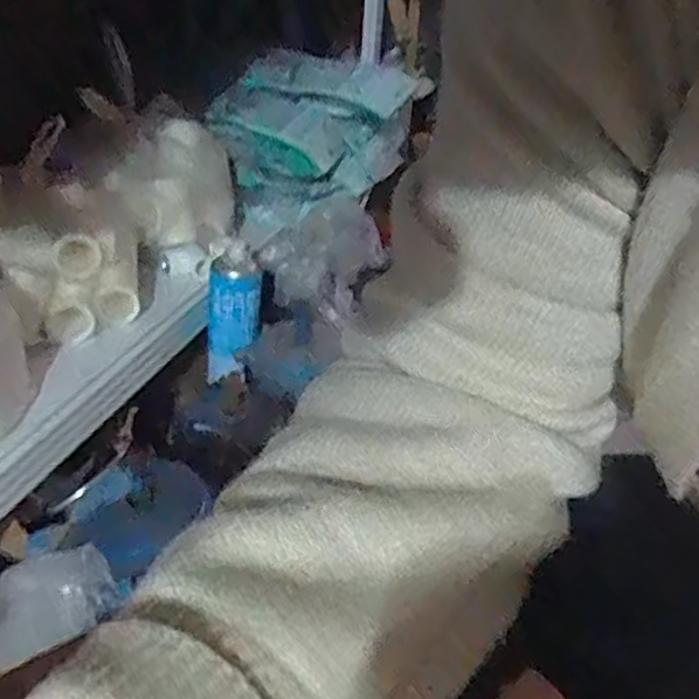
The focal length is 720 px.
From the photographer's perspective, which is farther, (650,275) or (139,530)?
(139,530)

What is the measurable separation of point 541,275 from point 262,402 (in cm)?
65.0

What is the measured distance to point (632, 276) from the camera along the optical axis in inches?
9.13

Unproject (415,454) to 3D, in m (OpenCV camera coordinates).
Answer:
(0.021, 0.033, 0.229)

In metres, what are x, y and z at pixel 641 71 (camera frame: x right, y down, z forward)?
(0.081, -0.077, 0.199)

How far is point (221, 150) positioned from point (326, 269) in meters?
0.320

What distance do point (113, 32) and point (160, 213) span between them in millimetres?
248

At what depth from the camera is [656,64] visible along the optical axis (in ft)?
0.643

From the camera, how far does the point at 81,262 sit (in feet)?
2.659

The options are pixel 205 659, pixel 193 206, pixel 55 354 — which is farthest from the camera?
pixel 193 206

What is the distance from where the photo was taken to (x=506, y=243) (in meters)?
0.237

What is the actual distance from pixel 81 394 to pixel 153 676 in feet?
2.097

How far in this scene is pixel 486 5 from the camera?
221 mm

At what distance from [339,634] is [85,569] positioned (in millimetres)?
329

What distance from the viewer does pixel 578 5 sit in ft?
0.657

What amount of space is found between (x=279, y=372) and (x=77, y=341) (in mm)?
235

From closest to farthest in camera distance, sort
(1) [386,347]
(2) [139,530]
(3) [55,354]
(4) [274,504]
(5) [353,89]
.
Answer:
1. (4) [274,504]
2. (1) [386,347]
3. (2) [139,530]
4. (3) [55,354]
5. (5) [353,89]

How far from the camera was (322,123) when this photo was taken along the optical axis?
1216 mm

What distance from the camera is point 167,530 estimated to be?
645 millimetres

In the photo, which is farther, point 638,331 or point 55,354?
point 55,354

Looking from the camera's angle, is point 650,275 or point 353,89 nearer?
point 650,275

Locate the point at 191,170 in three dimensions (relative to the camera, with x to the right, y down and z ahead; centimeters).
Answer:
(-22.8, -25.8, 103.0)

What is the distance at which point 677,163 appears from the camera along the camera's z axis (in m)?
0.196
